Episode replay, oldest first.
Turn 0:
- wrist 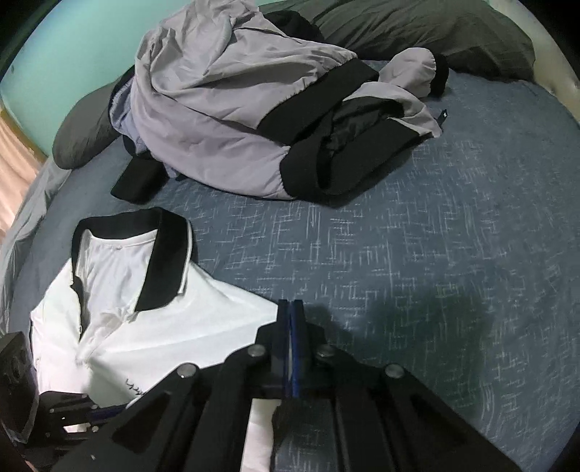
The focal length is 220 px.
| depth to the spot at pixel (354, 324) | 13.5 cm |
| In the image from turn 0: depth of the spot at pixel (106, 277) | 21.5 cm |
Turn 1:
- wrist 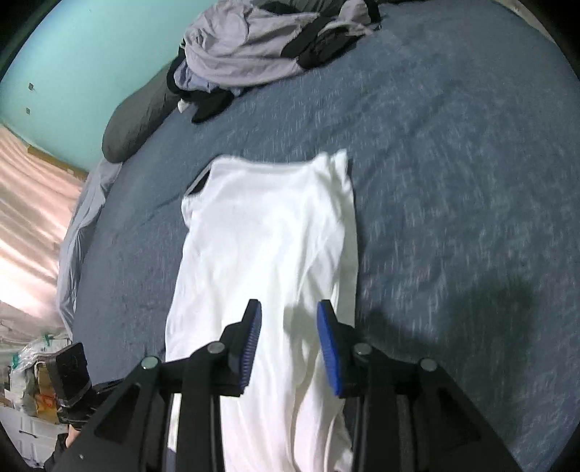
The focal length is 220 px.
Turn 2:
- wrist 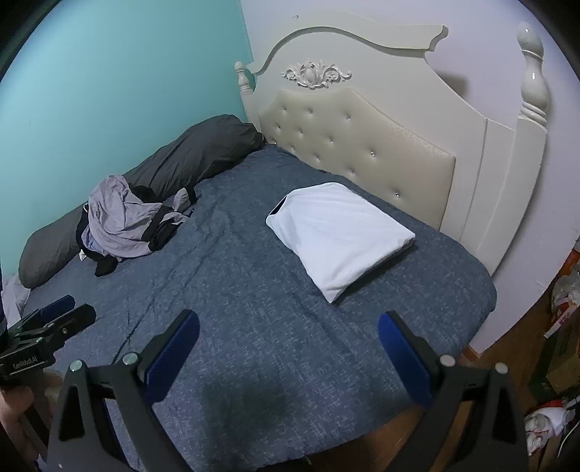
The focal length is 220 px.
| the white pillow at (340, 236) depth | 47.7 cm |
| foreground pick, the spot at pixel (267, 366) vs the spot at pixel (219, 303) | the spot at pixel (267, 366) |
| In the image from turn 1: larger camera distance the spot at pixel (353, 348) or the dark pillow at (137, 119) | the dark pillow at (137, 119) |
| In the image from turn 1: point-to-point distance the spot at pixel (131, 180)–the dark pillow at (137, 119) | 33.8 cm |
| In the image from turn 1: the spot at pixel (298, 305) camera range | 14.8 cm |
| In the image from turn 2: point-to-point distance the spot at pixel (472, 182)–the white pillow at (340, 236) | 33.9 cm |
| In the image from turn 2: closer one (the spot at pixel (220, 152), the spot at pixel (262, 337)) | the spot at pixel (262, 337) |
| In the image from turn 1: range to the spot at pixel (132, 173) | 74.0 cm |
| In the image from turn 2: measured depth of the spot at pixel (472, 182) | 35.7 cm |
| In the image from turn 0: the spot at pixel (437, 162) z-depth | 17.6 cm |
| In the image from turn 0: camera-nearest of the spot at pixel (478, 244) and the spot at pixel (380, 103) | the spot at pixel (478, 244) |
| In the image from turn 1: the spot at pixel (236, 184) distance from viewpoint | 22.4 cm |
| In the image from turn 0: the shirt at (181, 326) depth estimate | 15.2 cm |
